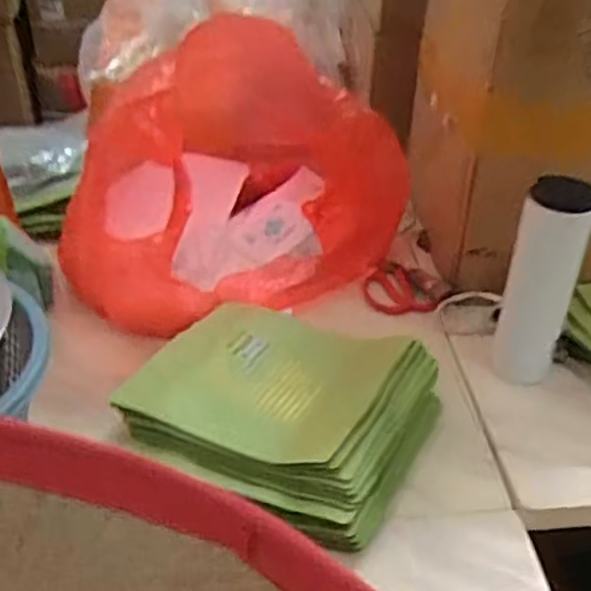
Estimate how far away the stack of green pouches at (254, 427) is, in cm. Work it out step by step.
Opposite edges: (123, 383), (381, 525)
Actual size ≈ 28.8 cm
Apparent size = √((381 − 123)² + (525 − 383)²) = 294 px
Focal length ≈ 770 px
Depth = focal length × actual size ÷ apparent size = 770 × 28.8 ÷ 294 = 75.4 cm
